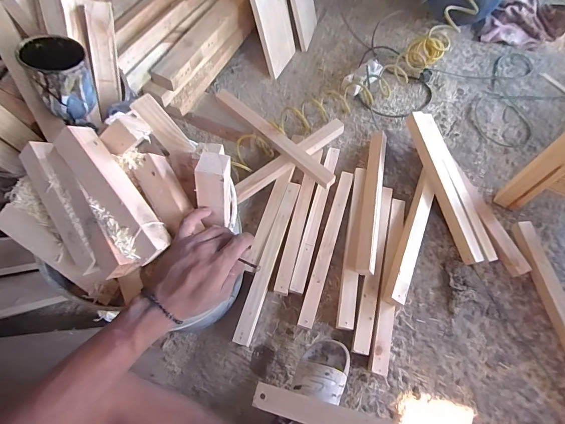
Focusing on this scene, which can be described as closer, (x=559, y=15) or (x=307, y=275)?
(x=307, y=275)

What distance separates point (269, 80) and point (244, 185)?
46.1cm

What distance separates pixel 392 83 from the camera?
1113 millimetres

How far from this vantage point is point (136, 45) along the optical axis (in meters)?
0.883

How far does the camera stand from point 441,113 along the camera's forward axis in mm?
1050

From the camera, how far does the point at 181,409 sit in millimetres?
472

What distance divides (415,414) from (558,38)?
138.9cm

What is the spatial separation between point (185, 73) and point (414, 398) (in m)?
0.988

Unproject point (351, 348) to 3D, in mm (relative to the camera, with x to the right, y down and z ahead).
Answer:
(156, 310, 731)

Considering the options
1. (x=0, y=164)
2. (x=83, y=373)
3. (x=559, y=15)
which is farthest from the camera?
(x=559, y=15)

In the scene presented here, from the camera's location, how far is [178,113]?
38.04 inches

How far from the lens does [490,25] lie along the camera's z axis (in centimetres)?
120.1

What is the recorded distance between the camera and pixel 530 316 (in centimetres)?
76.7

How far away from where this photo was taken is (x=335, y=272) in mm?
820

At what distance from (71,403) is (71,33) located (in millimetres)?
519

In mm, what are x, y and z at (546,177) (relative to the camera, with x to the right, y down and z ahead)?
(615, -80, 751)

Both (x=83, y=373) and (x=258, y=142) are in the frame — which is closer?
(x=83, y=373)

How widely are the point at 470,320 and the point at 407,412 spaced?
26.0cm

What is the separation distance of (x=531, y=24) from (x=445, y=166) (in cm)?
81.3

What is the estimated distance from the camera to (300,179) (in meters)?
0.932

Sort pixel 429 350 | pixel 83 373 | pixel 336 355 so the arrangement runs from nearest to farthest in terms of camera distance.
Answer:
1. pixel 83 373
2. pixel 336 355
3. pixel 429 350

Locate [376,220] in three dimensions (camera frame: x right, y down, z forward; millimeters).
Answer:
(242, 22, 825)

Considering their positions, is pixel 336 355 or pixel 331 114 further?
pixel 331 114
